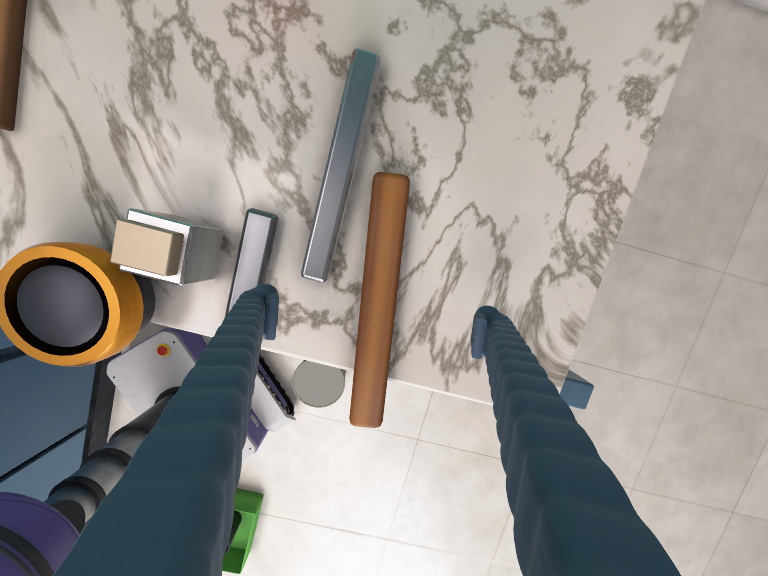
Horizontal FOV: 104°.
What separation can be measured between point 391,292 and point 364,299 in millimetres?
31

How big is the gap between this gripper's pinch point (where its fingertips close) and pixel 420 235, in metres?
0.110

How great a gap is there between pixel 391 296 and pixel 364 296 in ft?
0.097

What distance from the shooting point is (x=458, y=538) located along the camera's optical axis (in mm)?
1474

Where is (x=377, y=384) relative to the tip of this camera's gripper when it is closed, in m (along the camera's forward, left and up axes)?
(0.038, 0.000, -0.080)

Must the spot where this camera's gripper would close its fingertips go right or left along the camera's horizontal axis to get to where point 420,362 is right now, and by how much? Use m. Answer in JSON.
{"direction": "right", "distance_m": 0.052}

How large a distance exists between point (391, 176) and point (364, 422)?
0.904ft

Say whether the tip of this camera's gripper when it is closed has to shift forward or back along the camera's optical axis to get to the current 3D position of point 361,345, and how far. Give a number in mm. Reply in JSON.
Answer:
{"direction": "forward", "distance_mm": 32}

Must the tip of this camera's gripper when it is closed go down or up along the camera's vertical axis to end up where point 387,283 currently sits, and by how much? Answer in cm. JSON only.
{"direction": "up", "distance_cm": 3.5}

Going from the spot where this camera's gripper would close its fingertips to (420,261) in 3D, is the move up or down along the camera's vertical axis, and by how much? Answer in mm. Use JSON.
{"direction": "up", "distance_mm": 61}

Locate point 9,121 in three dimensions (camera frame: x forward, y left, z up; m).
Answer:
(0.308, 0.386, 0.172)

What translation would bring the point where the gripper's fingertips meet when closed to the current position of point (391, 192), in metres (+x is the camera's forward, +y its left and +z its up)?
(0.009, -0.015, 0.129)

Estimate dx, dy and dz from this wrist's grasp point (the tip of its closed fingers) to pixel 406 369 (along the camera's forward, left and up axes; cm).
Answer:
(6.2, -3.5, -6.9)

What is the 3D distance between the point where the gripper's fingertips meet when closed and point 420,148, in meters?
0.191

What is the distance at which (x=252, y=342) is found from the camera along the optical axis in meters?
0.155

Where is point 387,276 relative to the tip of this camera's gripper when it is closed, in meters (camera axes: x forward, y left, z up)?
(0.021, -0.011, 0.042)

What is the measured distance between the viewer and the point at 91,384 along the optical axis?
3.869 ft

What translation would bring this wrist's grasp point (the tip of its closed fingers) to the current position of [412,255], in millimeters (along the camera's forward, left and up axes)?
(43, -40, 68)

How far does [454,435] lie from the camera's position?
1.396m

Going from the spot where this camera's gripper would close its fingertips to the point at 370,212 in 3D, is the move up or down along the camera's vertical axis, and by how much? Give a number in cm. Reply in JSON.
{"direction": "up", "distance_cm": 11.0}
